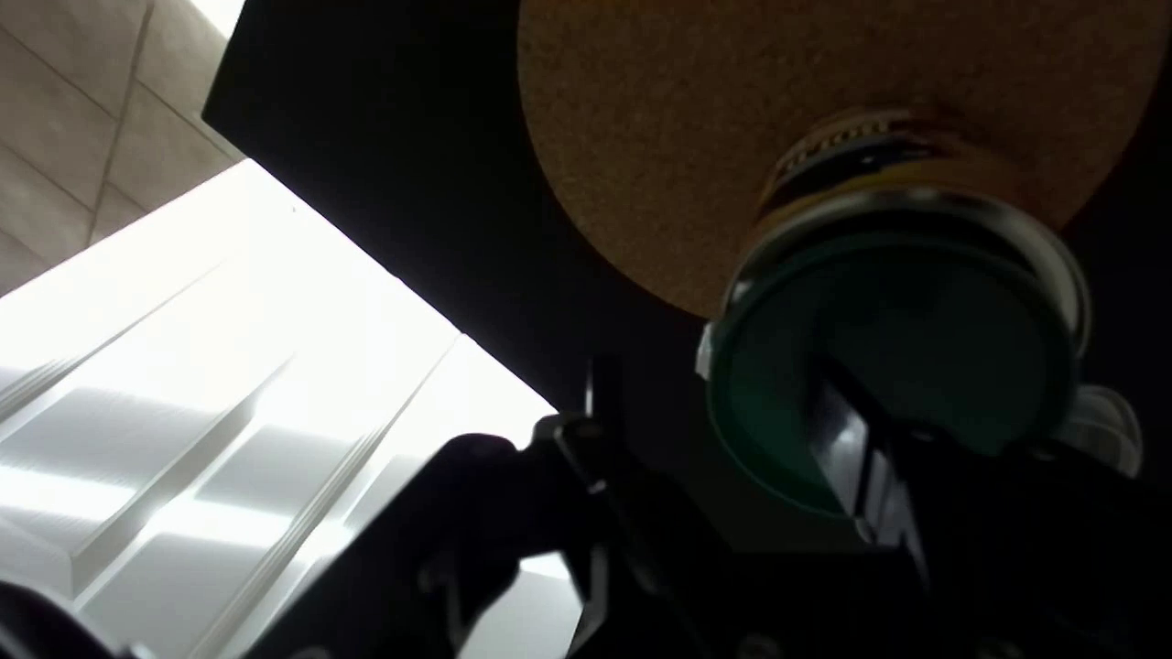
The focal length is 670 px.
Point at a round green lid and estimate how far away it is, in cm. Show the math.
Location: (921, 309)
Edge pixels: (713, 424), (1044, 295)
Span in pixels = √((1044 - 713)² + (424 - 295)²) = 355 px
Actual span ≈ 7.5 cm
Depth = focal length · actual span / span in pixels = 670 · 7.5 / 355 = 14.2 cm
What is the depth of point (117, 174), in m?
1.46
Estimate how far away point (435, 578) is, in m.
0.09
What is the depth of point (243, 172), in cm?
107.7
